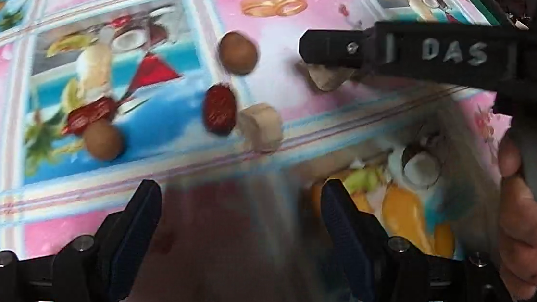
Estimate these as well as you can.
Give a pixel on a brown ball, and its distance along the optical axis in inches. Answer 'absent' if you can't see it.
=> 104,141, 5.0 inches
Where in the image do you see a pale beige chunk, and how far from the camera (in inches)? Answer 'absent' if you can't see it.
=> 261,127, 5.5 inches
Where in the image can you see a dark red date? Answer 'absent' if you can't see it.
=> 219,110
